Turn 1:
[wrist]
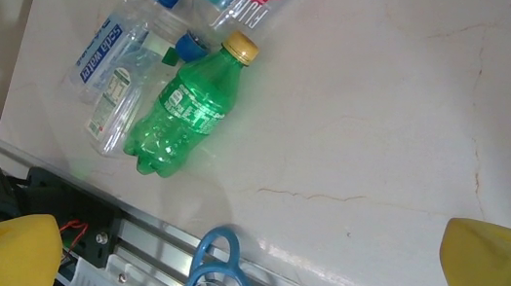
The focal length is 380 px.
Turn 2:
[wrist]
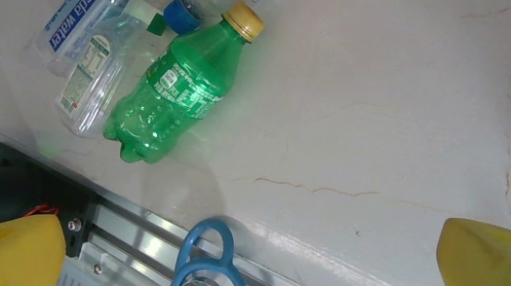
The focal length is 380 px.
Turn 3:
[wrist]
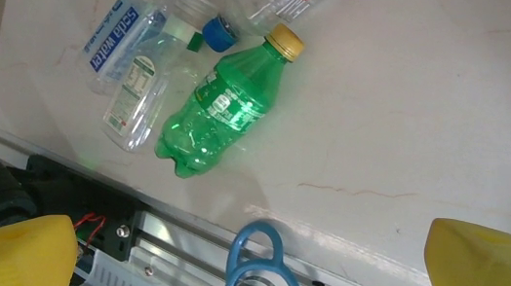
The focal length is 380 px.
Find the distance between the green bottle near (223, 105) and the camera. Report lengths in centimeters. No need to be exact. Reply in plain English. It's about 31 cm away.
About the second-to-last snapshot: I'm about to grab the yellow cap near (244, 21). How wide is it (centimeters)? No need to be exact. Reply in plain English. Around 2 cm across.
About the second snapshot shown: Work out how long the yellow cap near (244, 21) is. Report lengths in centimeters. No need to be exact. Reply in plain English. Probably 3 cm.
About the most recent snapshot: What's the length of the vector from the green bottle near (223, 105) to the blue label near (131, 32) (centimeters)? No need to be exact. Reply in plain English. Roughly 13 cm in a straight line.
